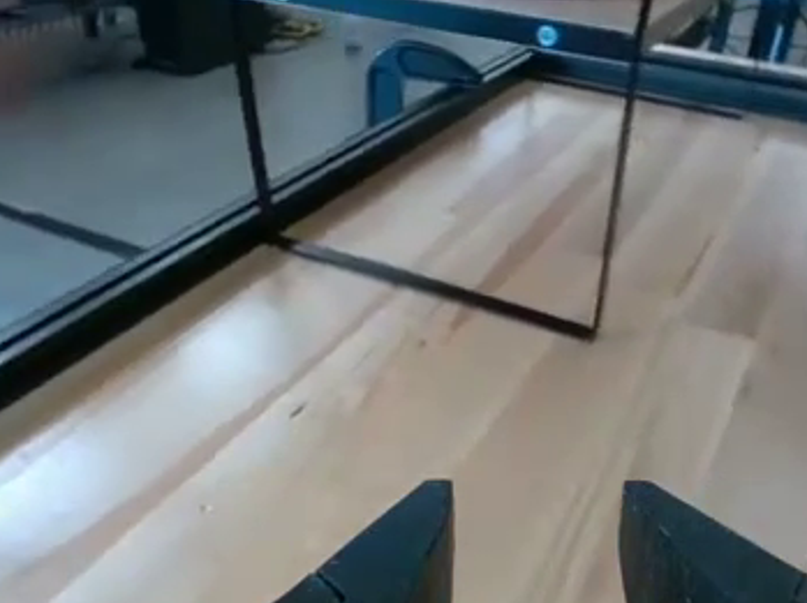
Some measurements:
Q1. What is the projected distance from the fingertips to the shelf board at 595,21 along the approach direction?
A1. 22.1 centimeters more.

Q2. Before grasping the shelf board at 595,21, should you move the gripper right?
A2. Yes

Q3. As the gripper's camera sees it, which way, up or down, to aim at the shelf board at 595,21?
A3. Move the hand up.

